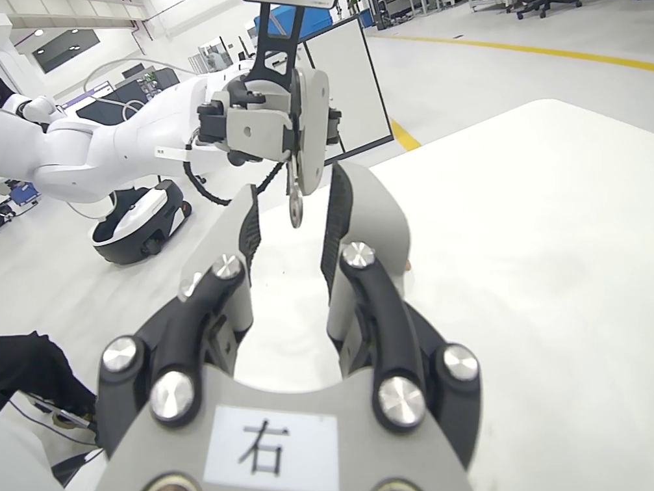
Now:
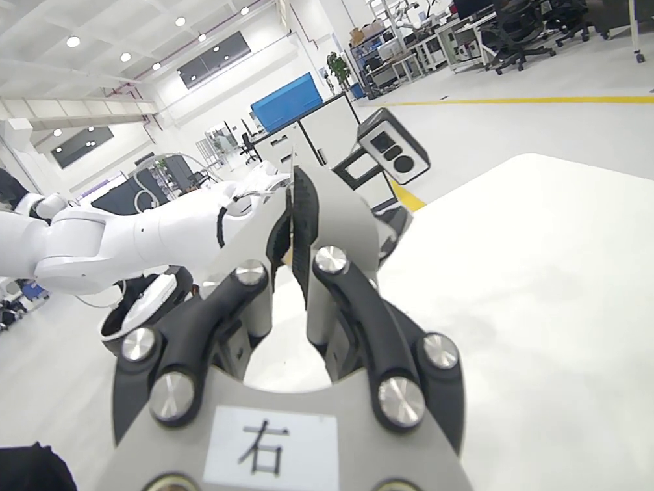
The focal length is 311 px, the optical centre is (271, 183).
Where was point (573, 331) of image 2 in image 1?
[567, 264]
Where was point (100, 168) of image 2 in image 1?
[86, 75]
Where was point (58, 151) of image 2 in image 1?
[40, 53]
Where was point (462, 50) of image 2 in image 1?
out of view
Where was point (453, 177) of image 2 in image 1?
[455, 121]
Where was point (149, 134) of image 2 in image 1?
[138, 42]
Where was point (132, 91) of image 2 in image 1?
out of view
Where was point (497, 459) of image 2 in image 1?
[482, 364]
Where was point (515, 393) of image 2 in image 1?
[504, 311]
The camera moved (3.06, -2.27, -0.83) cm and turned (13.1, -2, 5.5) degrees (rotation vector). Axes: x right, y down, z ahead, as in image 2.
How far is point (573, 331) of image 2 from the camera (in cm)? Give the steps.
In image 1: (567, 264)
Lens distortion: too large to triangulate
Depth by eye ~ 25.3 cm
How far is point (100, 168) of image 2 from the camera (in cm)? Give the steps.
In image 1: (86, 75)
Lens distortion: small
Corrected for the turn = (86, 75) rotated by (-13.1, 2, -5.5) degrees = (102, 167)
Parallax in x = 102 - 100 = 2 px, too small to triangulate
Depth by eye ~ 649.5 cm
